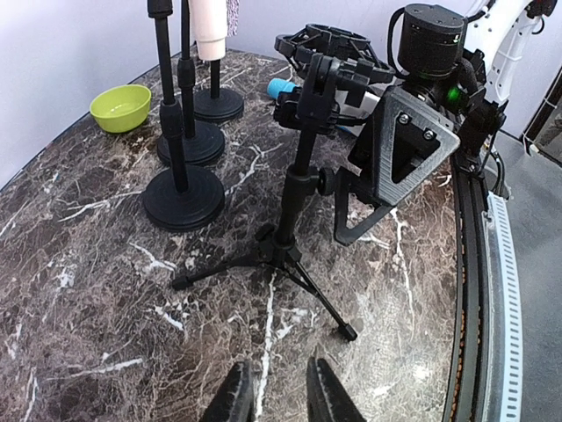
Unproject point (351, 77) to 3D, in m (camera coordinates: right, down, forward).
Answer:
(0.045, -0.078, 0.159)

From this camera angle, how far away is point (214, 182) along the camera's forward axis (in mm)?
397

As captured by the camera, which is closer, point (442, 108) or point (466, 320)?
point (442, 108)

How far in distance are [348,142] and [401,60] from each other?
277 mm

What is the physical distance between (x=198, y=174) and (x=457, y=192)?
44.2 cm

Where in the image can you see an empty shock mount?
(329, 53)

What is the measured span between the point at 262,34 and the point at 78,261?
29.95 inches

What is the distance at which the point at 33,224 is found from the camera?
1.096 ft

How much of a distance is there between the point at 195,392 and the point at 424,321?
26.6cm

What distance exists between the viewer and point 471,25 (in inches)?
9.88

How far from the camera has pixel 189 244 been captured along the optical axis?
34.9 centimetres

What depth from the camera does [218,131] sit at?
47.3 centimetres

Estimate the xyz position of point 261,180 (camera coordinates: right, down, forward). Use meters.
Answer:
(-0.018, -0.045, 0.430)

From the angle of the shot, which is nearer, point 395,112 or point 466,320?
point 395,112

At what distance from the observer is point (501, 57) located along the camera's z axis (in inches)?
14.15

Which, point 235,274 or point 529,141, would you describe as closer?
point 235,274

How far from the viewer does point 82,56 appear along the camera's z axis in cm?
45.9

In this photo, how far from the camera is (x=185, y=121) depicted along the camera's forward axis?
0.420 metres
